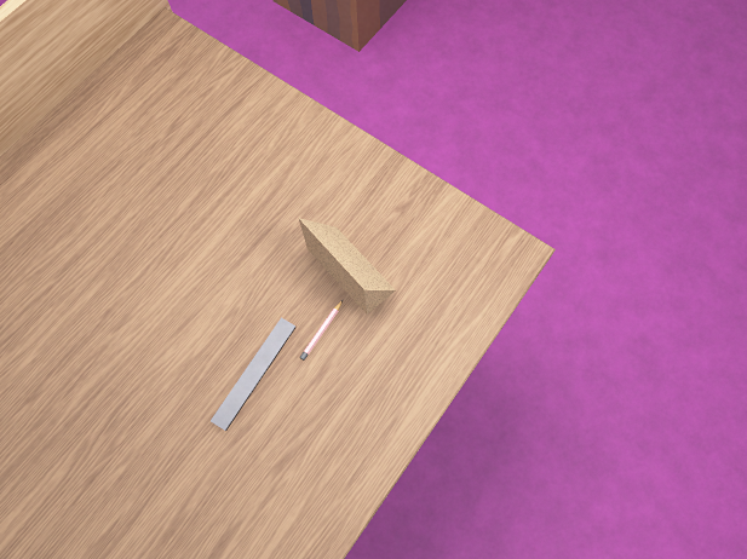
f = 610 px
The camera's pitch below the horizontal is 69°.
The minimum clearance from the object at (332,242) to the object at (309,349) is 0.01 metres.
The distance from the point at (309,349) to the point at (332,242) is 0.15 metres.
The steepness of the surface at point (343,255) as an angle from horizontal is 61°.
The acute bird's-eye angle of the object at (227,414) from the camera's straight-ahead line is 34°.
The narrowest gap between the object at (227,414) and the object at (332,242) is 0.08 metres.
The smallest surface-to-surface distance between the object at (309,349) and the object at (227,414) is 0.03 metres.
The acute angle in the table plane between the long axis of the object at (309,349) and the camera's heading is 35°.
